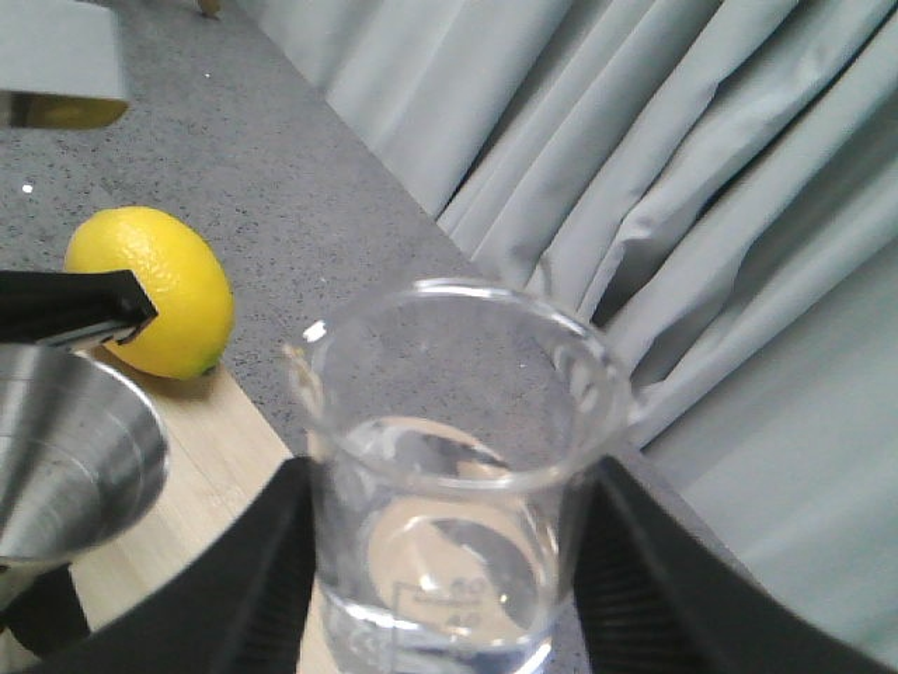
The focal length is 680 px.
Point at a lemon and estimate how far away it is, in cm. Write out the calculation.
Location: (142, 239)
Edge pixels: (112, 209), (200, 374)
Size in pixels = √((200 − 112)² + (374 − 209)²) = 187 px
Physical size ≈ 8.3 cm
Distance = focal length × physical size ÷ size in pixels = 680 × 8.3 ÷ 187 = 30.2 cm
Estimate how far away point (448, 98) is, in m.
0.642
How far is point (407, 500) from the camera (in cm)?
9.5
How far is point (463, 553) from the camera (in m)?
0.105
